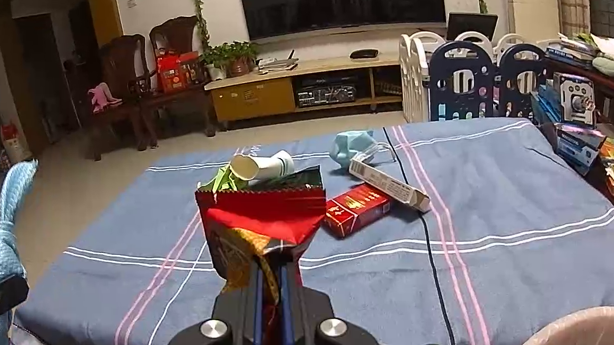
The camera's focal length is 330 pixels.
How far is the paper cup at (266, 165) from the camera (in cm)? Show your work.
Physical span: about 10.4 cm
Opposite edges: (230, 168), (293, 163)
Apparent span = sqrt((293 - 230)^2 + (168 - 163)^2) = 63 px
Depth = focal length * physical span / apparent span = 330 * 10.4 / 63 = 54.5 cm
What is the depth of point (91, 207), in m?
1.807
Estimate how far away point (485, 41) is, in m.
1.799
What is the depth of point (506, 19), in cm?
206.7
